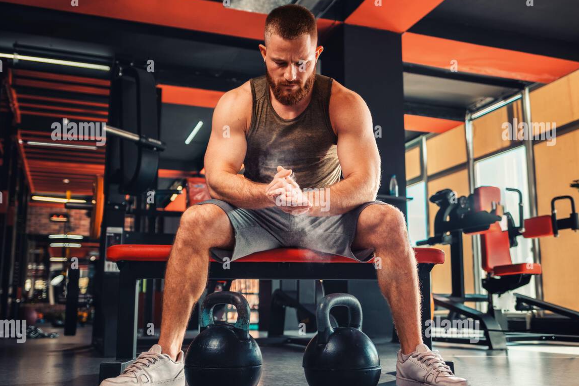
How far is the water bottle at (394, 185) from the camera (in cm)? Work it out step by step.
Edge pixels: (394, 174), (394, 196)
Real span ≈ 18.4 cm
Span in pixels = 196 - 174 = 22 px
Focal length ≈ 520 px
Distance from the camera = focal length * real span / span in pixels = 520 * 18.4 / 22 = 434.9 cm
